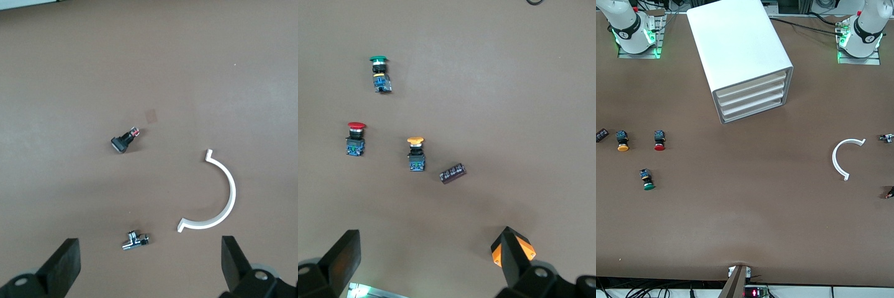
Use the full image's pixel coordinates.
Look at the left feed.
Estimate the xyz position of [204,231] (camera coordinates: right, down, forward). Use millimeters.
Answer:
(127, 189, 536)

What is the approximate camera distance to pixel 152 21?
532 mm

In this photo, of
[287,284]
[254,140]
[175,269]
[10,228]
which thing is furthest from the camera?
[10,228]

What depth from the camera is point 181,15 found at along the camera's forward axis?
1.720 ft

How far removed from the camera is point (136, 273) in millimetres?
560

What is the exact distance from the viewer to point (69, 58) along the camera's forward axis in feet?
1.831

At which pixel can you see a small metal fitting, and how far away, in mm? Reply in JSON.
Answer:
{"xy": [136, 239], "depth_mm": 543}

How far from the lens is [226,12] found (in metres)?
0.512

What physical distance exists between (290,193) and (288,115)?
0.175m

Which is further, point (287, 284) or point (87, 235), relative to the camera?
point (87, 235)

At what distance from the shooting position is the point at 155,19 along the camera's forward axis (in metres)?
0.531

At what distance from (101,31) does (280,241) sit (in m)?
0.619

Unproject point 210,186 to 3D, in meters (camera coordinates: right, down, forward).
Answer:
(0.138, 0.084, 0.531)

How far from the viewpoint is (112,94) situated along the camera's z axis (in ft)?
1.801

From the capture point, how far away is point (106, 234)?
22.22 inches

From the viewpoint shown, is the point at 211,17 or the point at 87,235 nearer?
the point at 211,17

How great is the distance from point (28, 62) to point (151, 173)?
1.242 ft

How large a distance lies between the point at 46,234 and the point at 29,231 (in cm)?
4.0
